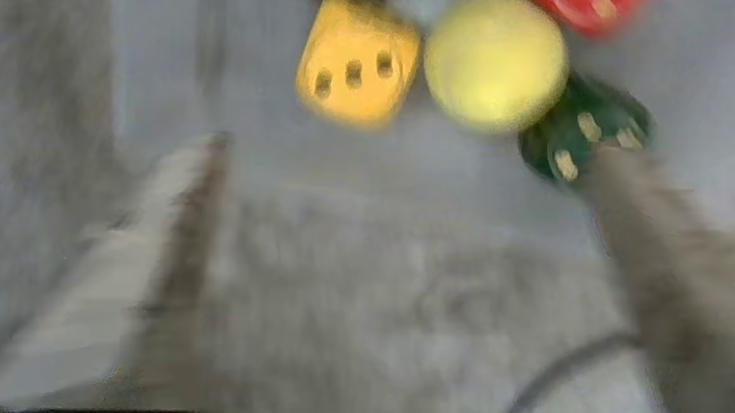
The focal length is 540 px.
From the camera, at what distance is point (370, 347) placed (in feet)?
1.314

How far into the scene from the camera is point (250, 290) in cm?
38.2

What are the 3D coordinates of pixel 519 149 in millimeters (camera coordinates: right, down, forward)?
(88, -33, 312)

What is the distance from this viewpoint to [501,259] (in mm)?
356

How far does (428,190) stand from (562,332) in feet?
0.488

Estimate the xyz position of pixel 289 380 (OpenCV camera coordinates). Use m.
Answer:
(-0.061, 0.136, 0.422)

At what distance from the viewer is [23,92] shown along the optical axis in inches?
12.54

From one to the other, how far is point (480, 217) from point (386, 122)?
0.088 meters

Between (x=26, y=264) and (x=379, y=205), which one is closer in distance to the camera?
(x=379, y=205)

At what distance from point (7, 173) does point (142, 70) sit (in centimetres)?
12.6

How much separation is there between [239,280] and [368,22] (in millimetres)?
213

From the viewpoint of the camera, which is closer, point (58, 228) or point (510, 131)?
point (510, 131)

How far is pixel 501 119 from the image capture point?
0.835 ft

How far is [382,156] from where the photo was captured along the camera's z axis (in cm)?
32.4

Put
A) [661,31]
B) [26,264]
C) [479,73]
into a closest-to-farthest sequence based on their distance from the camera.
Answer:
[479,73]
[661,31]
[26,264]

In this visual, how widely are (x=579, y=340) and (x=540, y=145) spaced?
0.589 feet

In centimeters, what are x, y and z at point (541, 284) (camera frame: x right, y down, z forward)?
(11.7, 5.2, 36.4)

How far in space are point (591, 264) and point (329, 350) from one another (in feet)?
0.642

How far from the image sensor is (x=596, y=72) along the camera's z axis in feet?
0.953

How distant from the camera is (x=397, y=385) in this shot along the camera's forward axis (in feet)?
1.371

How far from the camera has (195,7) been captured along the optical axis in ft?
0.946

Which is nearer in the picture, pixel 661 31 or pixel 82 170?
pixel 661 31

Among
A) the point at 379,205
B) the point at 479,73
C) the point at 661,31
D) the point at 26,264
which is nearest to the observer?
the point at 479,73
